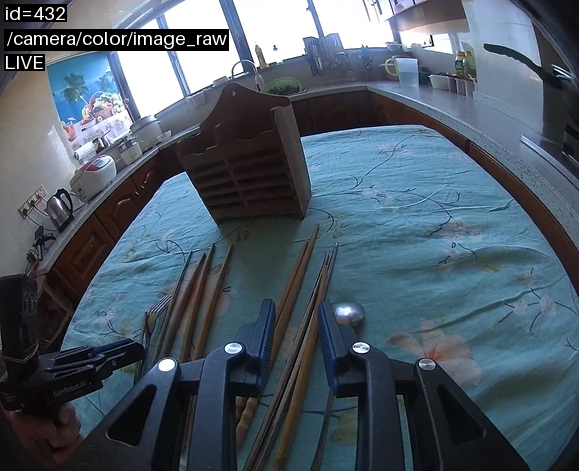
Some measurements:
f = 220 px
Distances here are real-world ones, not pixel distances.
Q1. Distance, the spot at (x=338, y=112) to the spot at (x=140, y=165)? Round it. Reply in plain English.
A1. A string stretched from the spot at (x=338, y=112) to the spot at (x=140, y=165) would measure 120 cm.

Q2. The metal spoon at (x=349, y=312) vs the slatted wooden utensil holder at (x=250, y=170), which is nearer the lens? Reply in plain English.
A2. Between the slatted wooden utensil holder at (x=250, y=170) and the metal spoon at (x=349, y=312), the nearer to the camera turns out to be the metal spoon.

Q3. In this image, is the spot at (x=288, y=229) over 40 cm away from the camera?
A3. no

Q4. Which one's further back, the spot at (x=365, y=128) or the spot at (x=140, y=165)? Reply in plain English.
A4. Between the spot at (x=365, y=128) and the spot at (x=140, y=165), the greater distance from the camera belongs to the spot at (x=140, y=165).

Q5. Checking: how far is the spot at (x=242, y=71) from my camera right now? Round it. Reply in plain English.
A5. The depth of the spot at (x=242, y=71) is 132 cm.

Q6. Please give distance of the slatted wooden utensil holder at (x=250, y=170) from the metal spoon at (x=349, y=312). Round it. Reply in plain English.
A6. The estimated distance from the metal spoon at (x=349, y=312) to the slatted wooden utensil holder at (x=250, y=170) is 18 cm.

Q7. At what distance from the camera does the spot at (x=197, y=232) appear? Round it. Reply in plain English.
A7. Seen from the camera, the spot at (x=197, y=232) lies at a depth of 31 cm.

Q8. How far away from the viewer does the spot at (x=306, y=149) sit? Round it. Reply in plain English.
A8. The range from the camera to the spot at (x=306, y=149) is 43 cm.

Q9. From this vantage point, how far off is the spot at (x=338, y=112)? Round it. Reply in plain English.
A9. The estimated depth of the spot at (x=338, y=112) from the camera is 103 cm.

